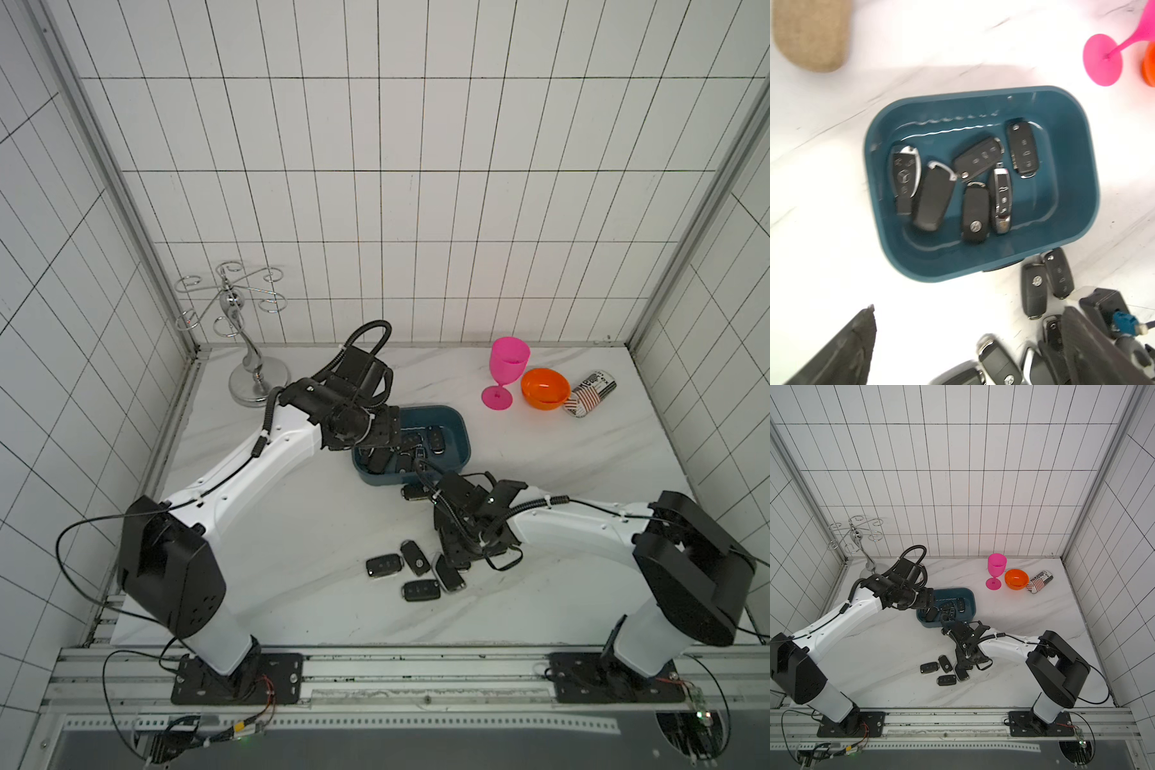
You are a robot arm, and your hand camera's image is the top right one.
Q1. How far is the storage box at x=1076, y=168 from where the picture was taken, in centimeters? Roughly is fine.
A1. 27 centimeters

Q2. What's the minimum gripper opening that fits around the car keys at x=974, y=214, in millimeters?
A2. 34 millimeters

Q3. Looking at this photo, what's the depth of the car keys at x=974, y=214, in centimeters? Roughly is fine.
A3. 26 centimeters

